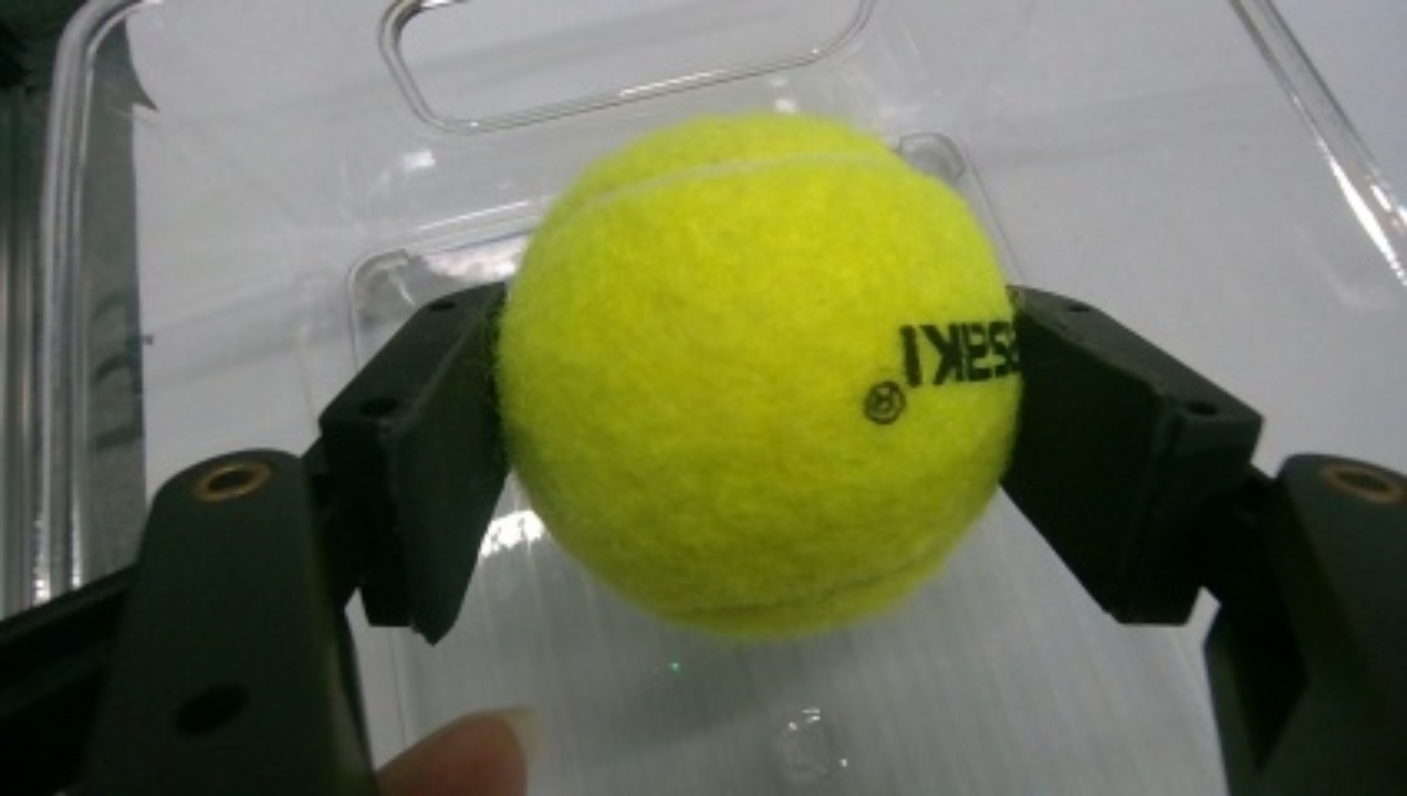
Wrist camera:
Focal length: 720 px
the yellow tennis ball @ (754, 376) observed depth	7.7 centimetres
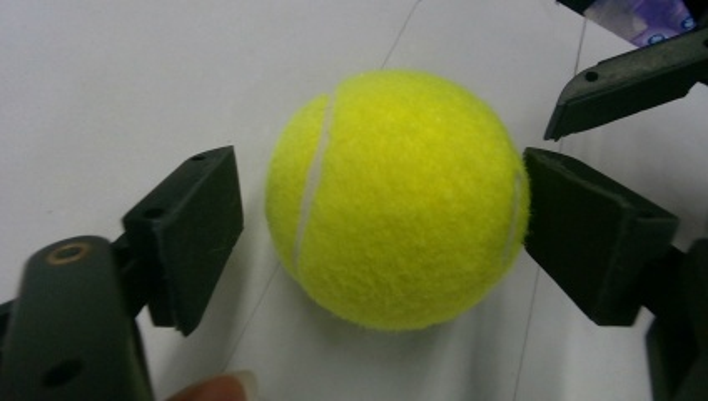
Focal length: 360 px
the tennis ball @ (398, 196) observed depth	6.8 centimetres
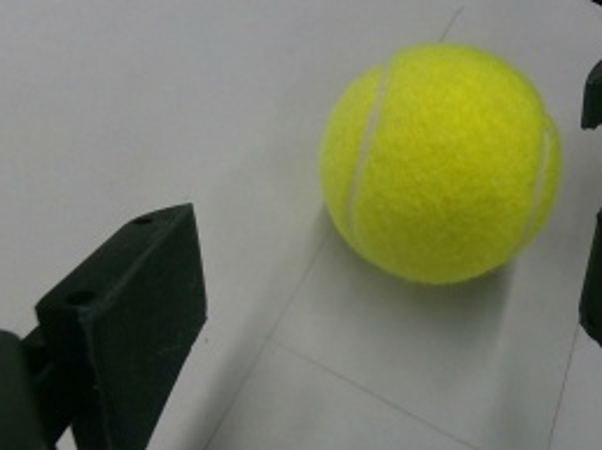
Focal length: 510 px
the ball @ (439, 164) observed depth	11.9 centimetres
